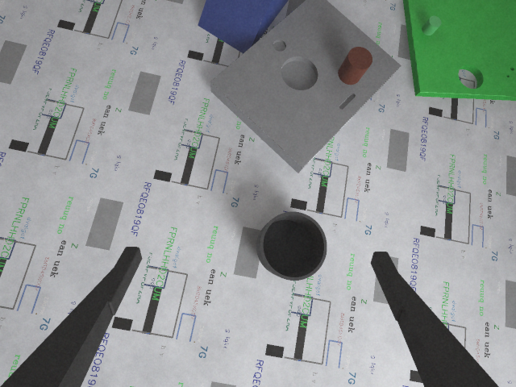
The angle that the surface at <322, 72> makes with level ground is 0°.
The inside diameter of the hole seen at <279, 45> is 0.7 inches.
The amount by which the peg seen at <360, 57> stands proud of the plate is 1.3 inches.
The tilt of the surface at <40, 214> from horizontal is 0°.
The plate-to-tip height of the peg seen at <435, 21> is 0.6 inches.
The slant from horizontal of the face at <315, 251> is 89°.
